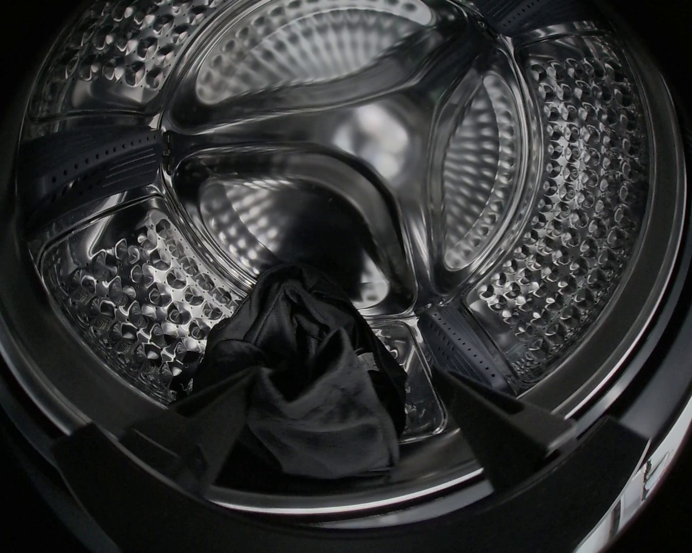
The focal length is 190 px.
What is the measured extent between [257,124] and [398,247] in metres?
0.204

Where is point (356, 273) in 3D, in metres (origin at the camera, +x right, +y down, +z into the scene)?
(0.014, -0.004, 0.246)

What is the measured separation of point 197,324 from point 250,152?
0.179 m

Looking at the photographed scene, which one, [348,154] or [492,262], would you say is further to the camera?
[492,262]

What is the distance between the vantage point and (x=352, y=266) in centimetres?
24.1

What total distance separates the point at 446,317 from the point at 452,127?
22.8cm

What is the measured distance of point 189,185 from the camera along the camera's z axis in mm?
165

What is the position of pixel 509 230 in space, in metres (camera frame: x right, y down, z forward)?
(0.236, -0.065, 0.211)

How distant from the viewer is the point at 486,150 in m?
0.167

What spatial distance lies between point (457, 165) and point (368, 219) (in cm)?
12.2

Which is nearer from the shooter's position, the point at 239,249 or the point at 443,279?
the point at 239,249

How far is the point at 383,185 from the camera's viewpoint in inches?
6.93

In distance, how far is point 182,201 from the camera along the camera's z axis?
0.168 meters

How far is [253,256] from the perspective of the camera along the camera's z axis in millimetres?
229

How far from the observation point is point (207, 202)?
178 mm

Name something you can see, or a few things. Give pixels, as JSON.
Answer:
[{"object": "dark garment", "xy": [317, 388]}]

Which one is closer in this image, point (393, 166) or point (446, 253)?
point (393, 166)

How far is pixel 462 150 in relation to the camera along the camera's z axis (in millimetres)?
163
